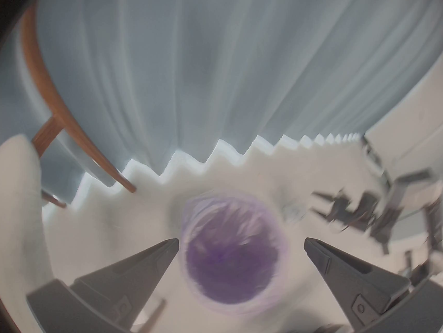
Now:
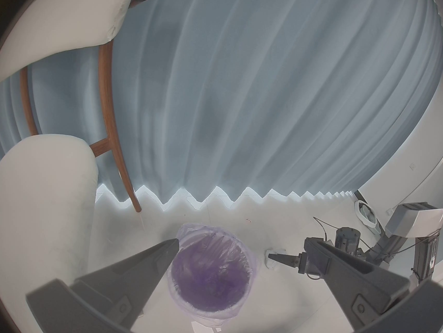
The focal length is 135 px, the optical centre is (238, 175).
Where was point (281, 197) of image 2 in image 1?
[292, 144]
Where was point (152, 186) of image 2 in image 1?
[141, 158]
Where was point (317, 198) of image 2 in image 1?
[326, 144]
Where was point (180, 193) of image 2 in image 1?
[177, 157]
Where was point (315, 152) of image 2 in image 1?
[333, 90]
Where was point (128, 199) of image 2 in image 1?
[116, 182]
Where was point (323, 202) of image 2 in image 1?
[331, 147]
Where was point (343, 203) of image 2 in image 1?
[350, 147]
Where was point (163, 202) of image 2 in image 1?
[158, 173]
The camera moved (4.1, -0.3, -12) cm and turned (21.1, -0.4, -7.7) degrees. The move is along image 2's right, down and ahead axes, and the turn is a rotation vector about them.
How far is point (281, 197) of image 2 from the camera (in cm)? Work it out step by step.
Match in image 1: (292, 144)
Lens distortion: small
With the camera's turn undone = (292, 144) rotated by (-21.1, 0.4, 7.7) degrees = (293, 202)
Shift in x = 293 − 281 = 12 px
Pixels from centre = 293 − 238 = 55 px
Depth = (focal length × move right − pixels from centre × move ahead) / shift = (135 × 4.1 − 55 × (-12)) / 12 = (553.5 − (-660)) / 12 = 1213.5 / 12 = 101.1 cm
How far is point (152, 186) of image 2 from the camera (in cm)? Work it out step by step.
Match in image 1: (141, 158)
Lens distortion: too large to triangulate
Depth ≈ 54.3 cm
